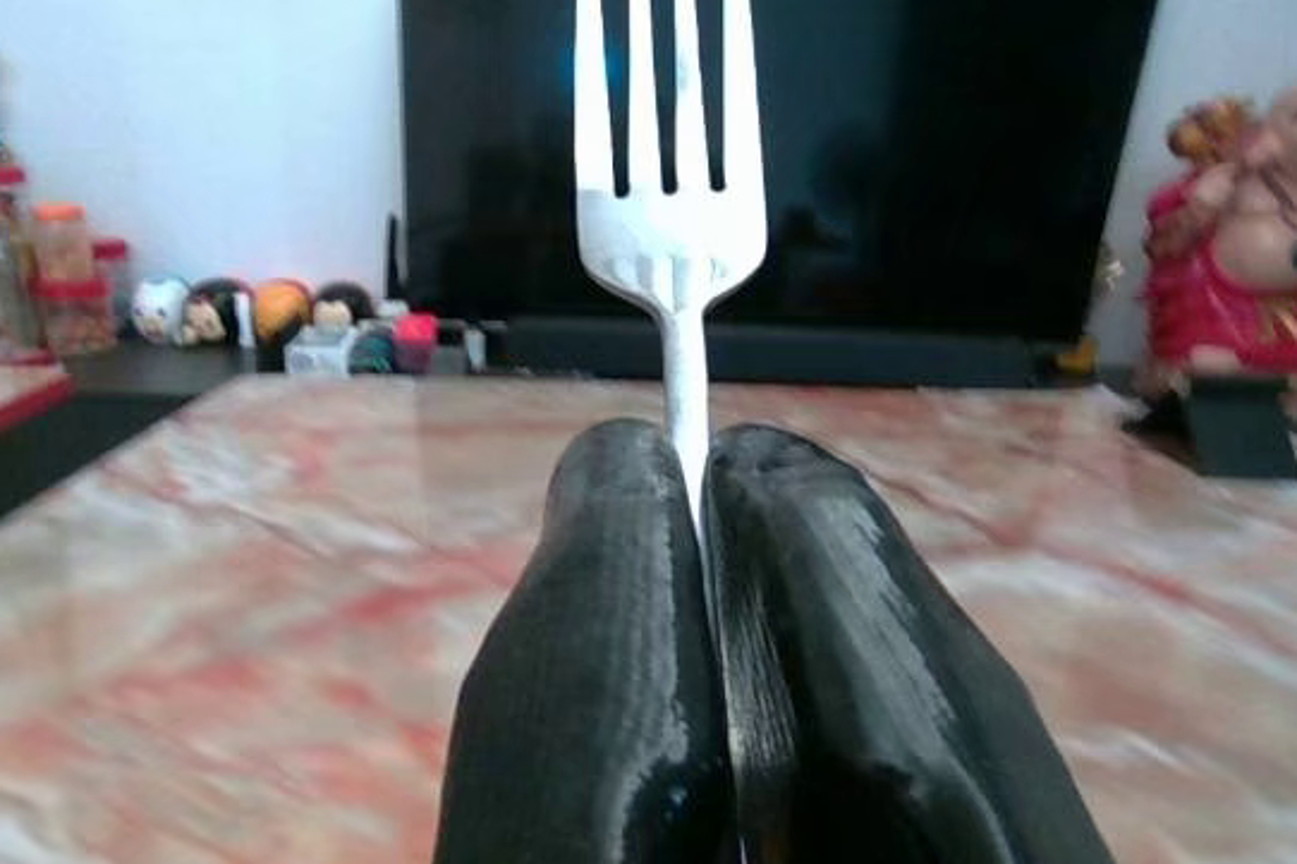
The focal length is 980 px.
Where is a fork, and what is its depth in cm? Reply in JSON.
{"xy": [671, 252], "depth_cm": 11.7}
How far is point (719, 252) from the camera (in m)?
0.117
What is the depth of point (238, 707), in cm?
38.2
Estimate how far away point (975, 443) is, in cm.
70.5
